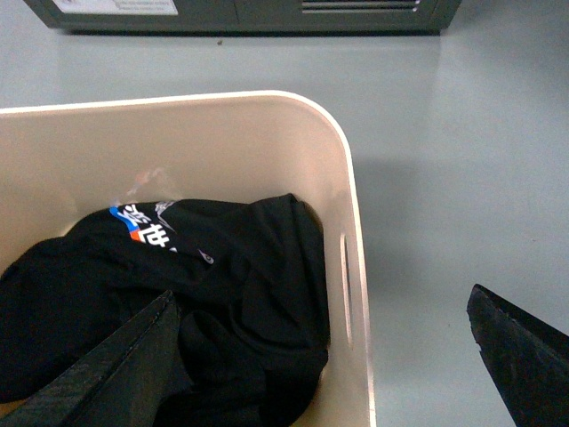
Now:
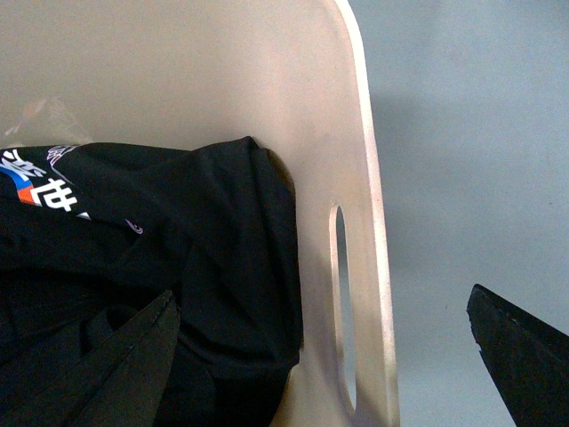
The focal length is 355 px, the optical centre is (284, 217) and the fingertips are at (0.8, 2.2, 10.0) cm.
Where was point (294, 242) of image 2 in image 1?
[323, 265]
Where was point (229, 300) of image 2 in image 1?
[277, 307]
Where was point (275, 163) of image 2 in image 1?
[308, 211]
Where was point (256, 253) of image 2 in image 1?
[296, 274]
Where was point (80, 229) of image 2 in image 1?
[171, 259]
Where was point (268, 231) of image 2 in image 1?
[304, 259]
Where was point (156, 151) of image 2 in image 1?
[226, 204]
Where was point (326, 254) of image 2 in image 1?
[340, 274]
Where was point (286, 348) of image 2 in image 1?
[317, 339]
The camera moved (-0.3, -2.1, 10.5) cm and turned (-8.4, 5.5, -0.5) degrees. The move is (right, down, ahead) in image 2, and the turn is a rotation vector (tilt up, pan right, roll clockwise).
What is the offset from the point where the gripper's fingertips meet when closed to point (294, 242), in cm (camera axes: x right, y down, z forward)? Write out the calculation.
In image 1: (323, 265)
Lens distortion: small
Corrected for the turn = (323, 265) rotated by (8.4, -5.5, 0.5) degrees = (288, 213)
Parallax in y = 213 - 242 = -29 px
Pixels from centre = 213 - 217 = -4 px
Depth = (focal length × move down - pixels from centre × move ahead) / parallax = (355 × (-2.1) - (-4) × 10.5) / (-29) = (-745.5 - (-42)) / (-29) = -703.5 / (-29) = 24.3 cm
Right of the camera = (x - centre x) × depth / focal length = (294 - 284) × 24.3 / 355 = 0.7 cm
Down from the camera = (y - centre y) × depth / focal length = (242 - 217) × 24.3 / 355 = 1.7 cm
From the fingertips = (right, down, depth) - fingertips = (0.7, 1.7, 24.3) - (0.8, 2.2, 10.0) = (-0.1, -0.5, 14.3) cm
If I closed now, would that point be between the fingertips? no
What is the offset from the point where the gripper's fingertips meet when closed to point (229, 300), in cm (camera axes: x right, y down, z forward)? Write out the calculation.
In image 1: (277, 307)
Lens distortion: small
Corrected for the turn = (277, 307) rotated by (8.4, -5.5, 0.5) degrees = (243, 253)
Parallax in y = 253 - 300 = -47 px
Pixels from centre = 253 - 217 = 36 px
Depth = (focal length × move down - pixels from centre × move ahead) / parallax = (355 × (-2.1) - 36 × 10.5) / (-47) = (-745.5 - 378) / (-47) = -1123.5 / (-47) = 23.9 cm
Right of the camera = (x - centre x) × depth / focal length = (229 - 284) × 23.9 / 355 = -3.7 cm
Down from the camera = (y - centre y) × depth / focal length = (300 - 217) × 23.9 / 355 = 5.6 cm
From the fingertips = (right, down, depth) - fingertips = (-3.7, 5.6, 23.9) - (0.8, 2.2, 10.0) = (-4.5, 3.4, 13.9) cm
If I closed now, would that point be between the fingertips? no
